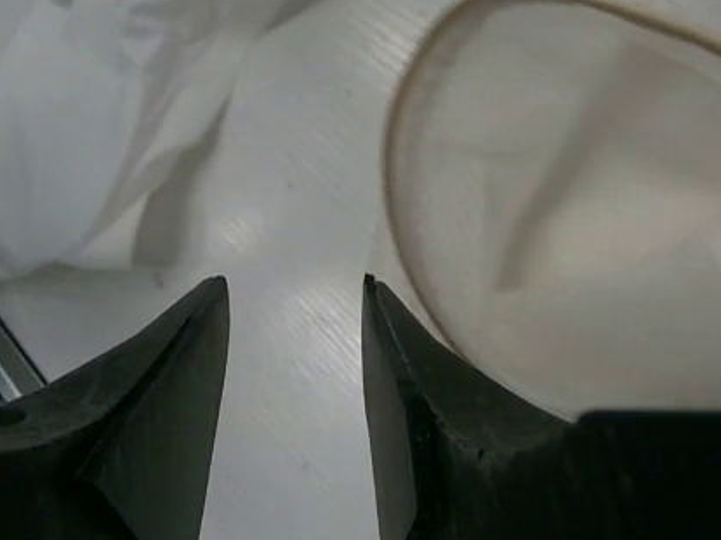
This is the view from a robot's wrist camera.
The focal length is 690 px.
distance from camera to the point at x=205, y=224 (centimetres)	33.1
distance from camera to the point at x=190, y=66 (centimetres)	33.6
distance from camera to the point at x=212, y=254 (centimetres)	32.9
